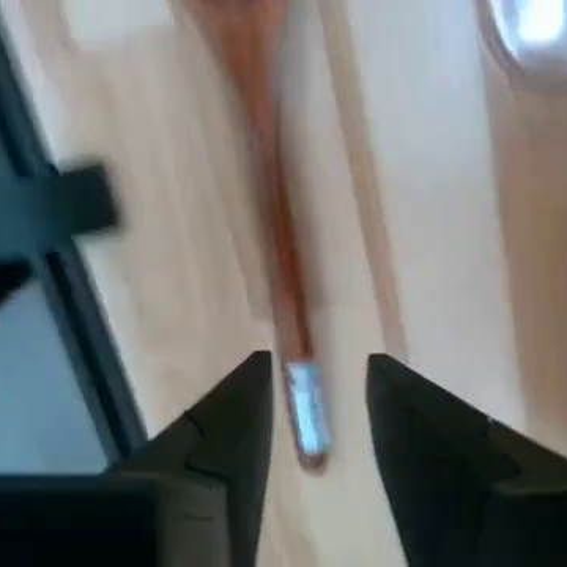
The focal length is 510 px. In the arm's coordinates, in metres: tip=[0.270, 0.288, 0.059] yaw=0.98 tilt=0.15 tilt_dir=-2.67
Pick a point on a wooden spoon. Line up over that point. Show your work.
Wooden spoon: at (277, 237)
Where the gripper would land: (330, 281)
Error right in the picture ≈ -0.019 m
Error up in the picture ≈ 0.015 m
Picture right, in the arm's axes = (cos(yaw), sin(yaw)) = (cos(0.98), sin(0.98)) = (0.557, 0.830)
Picture up, in the arm's axes = (-sin(yaw), cos(yaw)) = (-0.830, 0.557)
Move = error right * picture right + error up * picture up = -0.019 * (0.557, 0.830) + 0.015 * (-0.830, 0.557) = (-0.023, -0.007) m
New position = tip + move = (0.270, 0.288) + (-0.023, -0.007) = (0.247, 0.281) m
Length of the move = sqrt((-0.023)^2 + (-0.007)^2) = 0.024 m
Lined up to begin with (within 0.02 m)? 0.024 >= 0.02, so no
